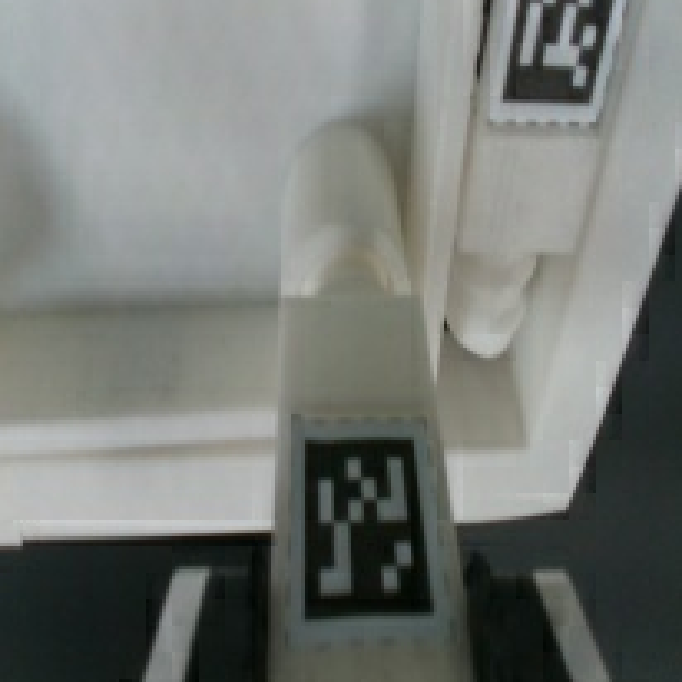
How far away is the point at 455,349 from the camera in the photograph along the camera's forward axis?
0.176 m

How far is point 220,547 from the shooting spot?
186 mm

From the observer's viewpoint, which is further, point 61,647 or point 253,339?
point 61,647

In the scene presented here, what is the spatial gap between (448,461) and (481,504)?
18mm

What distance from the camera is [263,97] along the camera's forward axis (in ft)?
0.444

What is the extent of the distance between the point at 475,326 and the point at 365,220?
0.054 metres

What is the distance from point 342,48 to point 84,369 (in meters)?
0.089

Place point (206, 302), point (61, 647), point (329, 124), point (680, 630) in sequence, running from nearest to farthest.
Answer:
1. point (329, 124)
2. point (206, 302)
3. point (61, 647)
4. point (680, 630)

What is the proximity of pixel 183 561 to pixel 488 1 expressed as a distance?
16.5cm

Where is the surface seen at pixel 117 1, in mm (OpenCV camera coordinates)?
(-53, -45, 123)

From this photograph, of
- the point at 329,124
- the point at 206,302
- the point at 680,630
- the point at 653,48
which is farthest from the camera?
the point at 680,630

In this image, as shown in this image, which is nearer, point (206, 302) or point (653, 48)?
point (653, 48)

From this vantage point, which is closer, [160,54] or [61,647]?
[160,54]

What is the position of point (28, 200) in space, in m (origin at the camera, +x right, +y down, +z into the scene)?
(-0.085, -0.022, 0.142)

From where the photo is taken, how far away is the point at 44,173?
13.9 cm

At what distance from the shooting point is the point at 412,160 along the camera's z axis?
0.143 metres

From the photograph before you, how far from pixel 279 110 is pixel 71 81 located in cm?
5.2

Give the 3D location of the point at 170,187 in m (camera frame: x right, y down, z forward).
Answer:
(-0.047, -0.024, 0.143)

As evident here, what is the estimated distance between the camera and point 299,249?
0.116m

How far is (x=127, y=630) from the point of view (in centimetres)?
23.0

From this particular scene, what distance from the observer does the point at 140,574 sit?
0.706ft

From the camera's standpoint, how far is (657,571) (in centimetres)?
24.7

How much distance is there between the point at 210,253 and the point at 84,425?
0.143 feet
